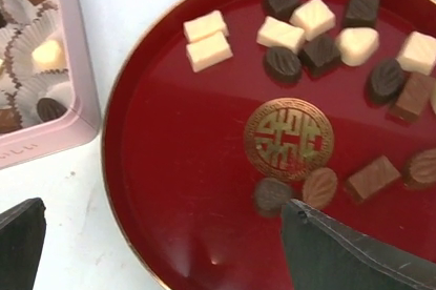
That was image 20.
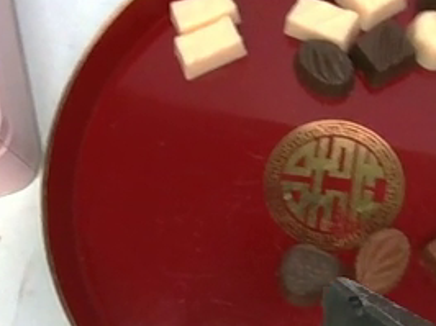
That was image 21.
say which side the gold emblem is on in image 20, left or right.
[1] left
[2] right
[2]
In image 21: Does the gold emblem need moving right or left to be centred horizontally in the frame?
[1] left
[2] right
[1]
